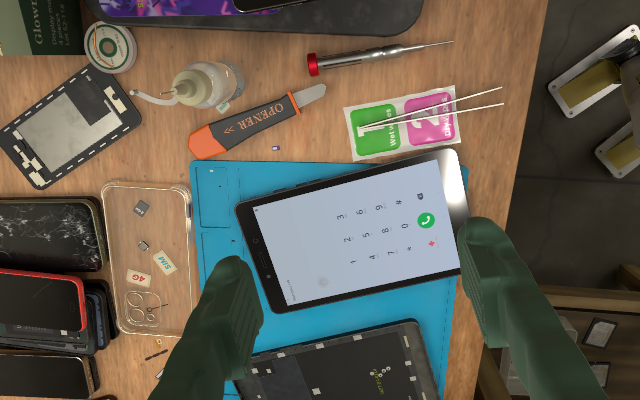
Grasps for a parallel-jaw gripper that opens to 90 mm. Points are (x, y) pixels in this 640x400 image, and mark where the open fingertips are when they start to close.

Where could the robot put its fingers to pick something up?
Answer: [[376, 32], [382, 75]]

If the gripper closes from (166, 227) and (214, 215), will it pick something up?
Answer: Yes

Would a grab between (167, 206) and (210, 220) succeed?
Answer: Yes

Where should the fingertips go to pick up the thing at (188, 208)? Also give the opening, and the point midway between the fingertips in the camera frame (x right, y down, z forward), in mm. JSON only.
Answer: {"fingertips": [[175, 229], [205, 223]], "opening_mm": 32, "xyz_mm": [-126, 26, 427]}

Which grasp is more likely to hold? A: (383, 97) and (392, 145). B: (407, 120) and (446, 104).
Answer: A

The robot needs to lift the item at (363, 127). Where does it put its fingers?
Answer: [[424, 92], [430, 132]]

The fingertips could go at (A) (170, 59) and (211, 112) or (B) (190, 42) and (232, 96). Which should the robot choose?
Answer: A

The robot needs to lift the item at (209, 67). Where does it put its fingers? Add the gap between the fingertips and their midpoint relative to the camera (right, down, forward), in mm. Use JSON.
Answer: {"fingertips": [[185, 60], [197, 113]], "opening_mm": 35, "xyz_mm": [-86, -76, 295]}

